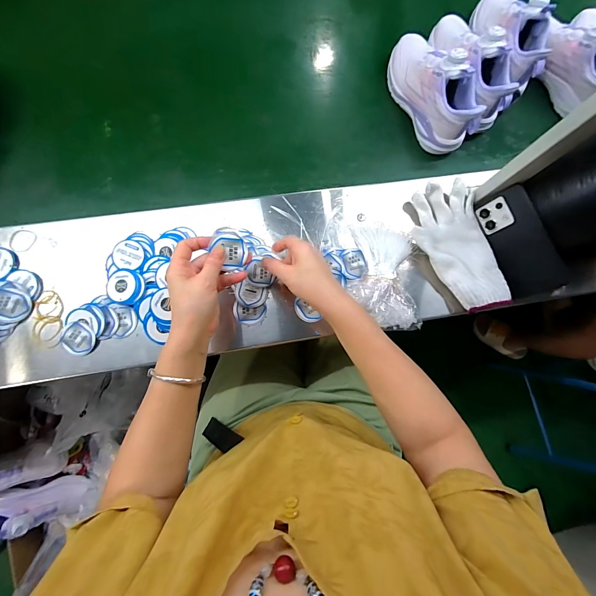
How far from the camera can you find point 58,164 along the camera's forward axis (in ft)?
1.61

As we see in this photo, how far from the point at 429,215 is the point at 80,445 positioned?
3.126 ft

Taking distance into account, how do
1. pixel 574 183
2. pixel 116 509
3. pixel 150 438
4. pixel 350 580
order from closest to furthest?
pixel 350 580
pixel 116 509
pixel 150 438
pixel 574 183

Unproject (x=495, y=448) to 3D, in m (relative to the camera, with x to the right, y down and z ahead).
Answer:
(0.761, 0.580, 1.170)

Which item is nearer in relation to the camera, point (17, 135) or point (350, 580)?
point (350, 580)

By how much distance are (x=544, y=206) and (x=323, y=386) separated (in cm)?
44.4

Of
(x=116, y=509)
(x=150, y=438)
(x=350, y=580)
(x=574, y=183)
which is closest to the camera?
(x=350, y=580)

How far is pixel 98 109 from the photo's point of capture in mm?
512

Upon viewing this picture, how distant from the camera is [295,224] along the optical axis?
484 millimetres

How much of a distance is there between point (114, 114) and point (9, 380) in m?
0.44

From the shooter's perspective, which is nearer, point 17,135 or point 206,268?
point 206,268

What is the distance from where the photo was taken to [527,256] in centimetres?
46.0

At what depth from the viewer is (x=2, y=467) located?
0.65 meters

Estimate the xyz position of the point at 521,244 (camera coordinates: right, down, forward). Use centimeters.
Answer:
(33.9, -8.1, 46.2)

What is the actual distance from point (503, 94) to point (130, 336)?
0.68 m

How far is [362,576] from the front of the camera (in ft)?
0.69

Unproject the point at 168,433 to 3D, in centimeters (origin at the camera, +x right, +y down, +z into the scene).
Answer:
(-14.9, 15.6, 35.1)

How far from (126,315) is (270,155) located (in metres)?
0.35

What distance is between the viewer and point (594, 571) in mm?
1091

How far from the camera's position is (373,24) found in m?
0.58

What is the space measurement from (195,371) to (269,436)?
11.4 centimetres

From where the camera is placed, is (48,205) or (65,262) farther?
(48,205)

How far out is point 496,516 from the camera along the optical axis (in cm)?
23.6
